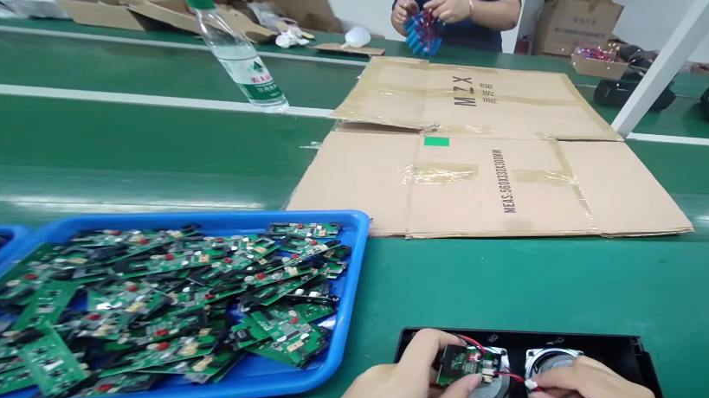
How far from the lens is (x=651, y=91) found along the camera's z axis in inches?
15.16

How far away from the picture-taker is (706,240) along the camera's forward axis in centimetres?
24.9

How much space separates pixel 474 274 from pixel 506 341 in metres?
0.107

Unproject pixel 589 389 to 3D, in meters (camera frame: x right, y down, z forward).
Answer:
(0.132, 0.160, 0.118)

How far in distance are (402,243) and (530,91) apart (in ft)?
2.369

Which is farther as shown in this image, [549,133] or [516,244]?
[549,133]

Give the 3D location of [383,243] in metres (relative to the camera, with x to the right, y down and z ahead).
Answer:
(0.036, 0.081, 0.401)

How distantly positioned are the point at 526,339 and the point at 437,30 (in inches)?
46.24

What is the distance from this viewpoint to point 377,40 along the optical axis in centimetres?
127.5

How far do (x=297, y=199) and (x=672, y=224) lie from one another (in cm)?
60.0

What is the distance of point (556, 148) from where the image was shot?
0.481m

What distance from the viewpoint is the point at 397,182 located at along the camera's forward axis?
1.603 feet

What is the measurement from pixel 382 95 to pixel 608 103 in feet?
2.041

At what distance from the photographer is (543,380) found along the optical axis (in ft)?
0.479

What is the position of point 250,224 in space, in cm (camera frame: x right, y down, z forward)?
(-11.9, 4.7, 46.2)

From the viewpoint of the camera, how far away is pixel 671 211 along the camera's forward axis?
28.7cm

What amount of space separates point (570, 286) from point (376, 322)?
238 mm

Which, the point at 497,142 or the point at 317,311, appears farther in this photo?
the point at 497,142

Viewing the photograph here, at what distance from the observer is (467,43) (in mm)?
1193

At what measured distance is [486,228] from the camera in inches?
14.42
